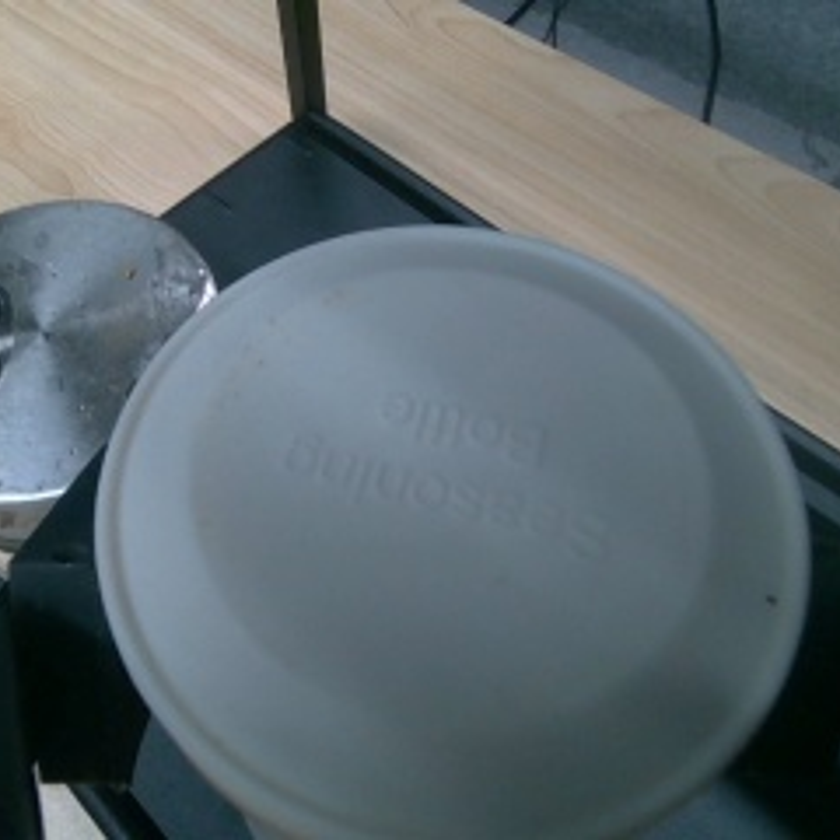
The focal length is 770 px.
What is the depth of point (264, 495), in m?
0.07
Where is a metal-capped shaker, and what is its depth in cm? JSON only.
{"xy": [26, 351], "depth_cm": 10.7}
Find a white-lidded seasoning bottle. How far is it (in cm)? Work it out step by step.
Pixel: (449, 526)
Edges: (96, 532), (806, 532)
Span in the image = 806 - 96 = 710 px
Actual span ≈ 6.5 cm
Depth = focal length * actual span / span in the image = 770 * 6.5 / 710 = 7.0 cm
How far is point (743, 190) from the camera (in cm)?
27.6
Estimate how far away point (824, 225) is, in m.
0.27
